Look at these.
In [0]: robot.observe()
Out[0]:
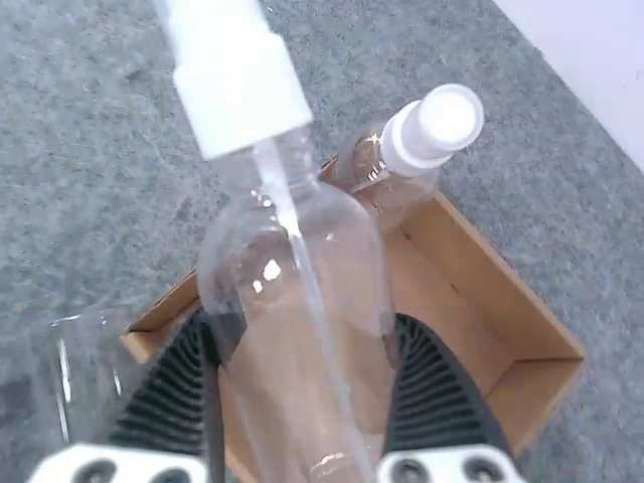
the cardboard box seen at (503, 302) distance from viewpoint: 0.255 m.
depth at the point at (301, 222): 0.098 m.
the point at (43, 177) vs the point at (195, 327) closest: The point at (195, 327).
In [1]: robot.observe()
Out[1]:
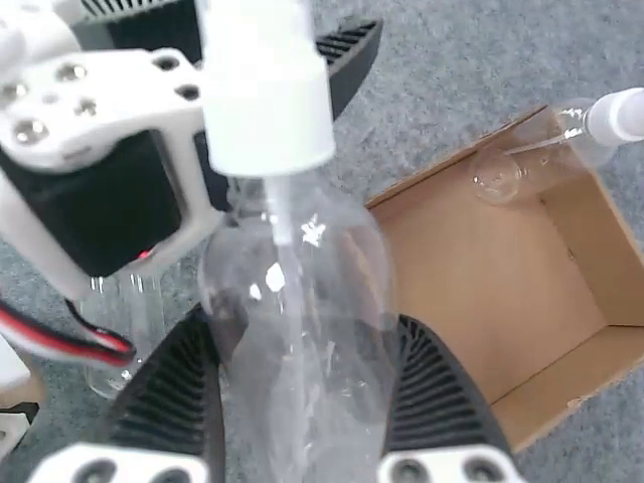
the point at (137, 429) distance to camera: 0.085 m.
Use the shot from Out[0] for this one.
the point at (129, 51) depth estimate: 0.291 m.
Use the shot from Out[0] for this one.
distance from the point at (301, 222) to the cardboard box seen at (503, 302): 0.191 m.
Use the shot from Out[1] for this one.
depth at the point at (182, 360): 0.104 m.
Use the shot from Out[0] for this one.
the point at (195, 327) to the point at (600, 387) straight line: 0.274 m.
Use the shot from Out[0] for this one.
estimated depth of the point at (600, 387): 0.285 m.
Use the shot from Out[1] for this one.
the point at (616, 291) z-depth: 0.327 m.
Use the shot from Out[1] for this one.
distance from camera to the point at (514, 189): 0.322 m.
